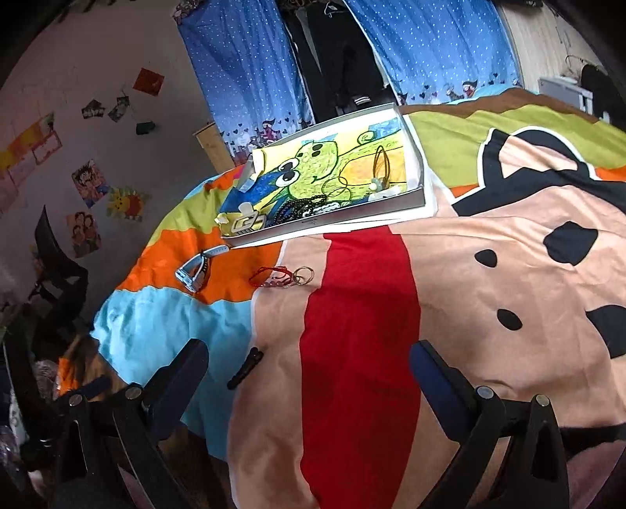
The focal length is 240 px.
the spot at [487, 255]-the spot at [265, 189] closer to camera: The spot at [487, 255]
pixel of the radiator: No radiator in this image
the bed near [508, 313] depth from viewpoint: 15.2 centimeters
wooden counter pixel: Not in the image
